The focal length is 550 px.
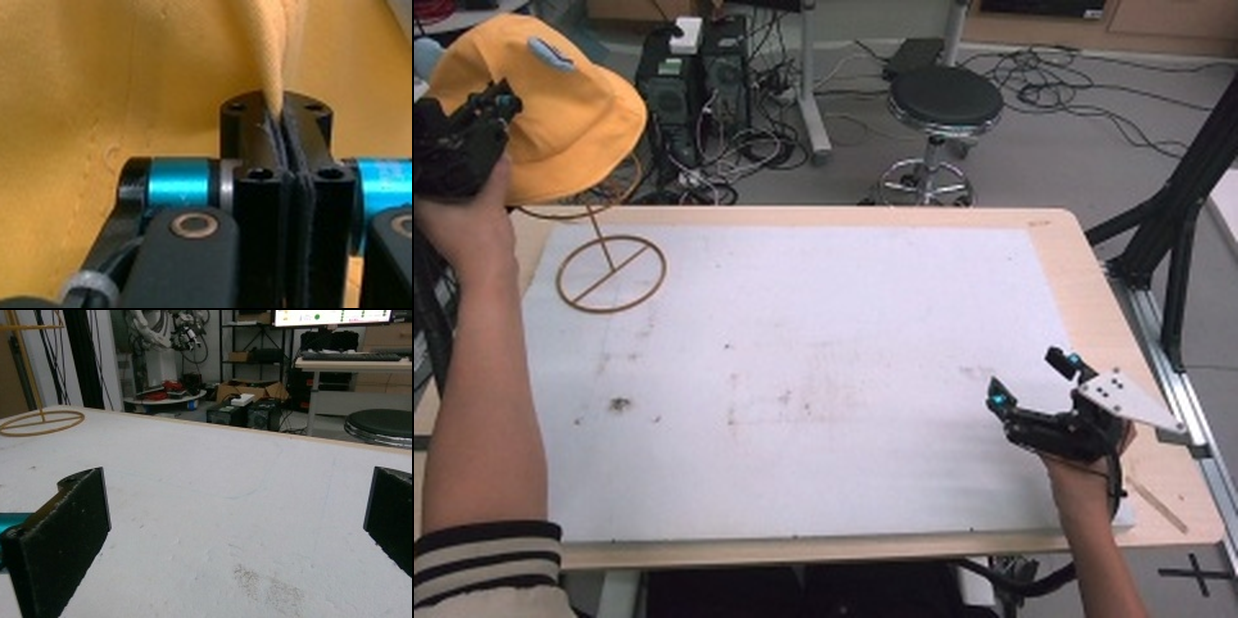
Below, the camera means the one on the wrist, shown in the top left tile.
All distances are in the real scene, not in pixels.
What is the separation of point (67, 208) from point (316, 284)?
0.250 feet

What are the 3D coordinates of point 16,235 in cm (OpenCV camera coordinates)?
(-4.7, 2.0, 14.0)

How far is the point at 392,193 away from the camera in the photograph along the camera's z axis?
86 millimetres

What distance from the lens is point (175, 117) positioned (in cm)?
14.4

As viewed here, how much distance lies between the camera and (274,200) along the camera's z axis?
8.4 cm

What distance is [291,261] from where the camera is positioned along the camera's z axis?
0.089m

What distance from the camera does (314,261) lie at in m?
0.087

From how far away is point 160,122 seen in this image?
0.144m

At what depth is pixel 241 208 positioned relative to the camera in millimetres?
85

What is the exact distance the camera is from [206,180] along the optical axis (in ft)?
0.286

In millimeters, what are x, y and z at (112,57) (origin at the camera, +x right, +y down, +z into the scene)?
(-23, -24, 136)

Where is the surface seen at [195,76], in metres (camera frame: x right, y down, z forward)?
(-0.002, -0.020, 0.138)

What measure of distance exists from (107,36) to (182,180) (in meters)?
0.061

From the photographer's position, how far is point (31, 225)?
0.140m
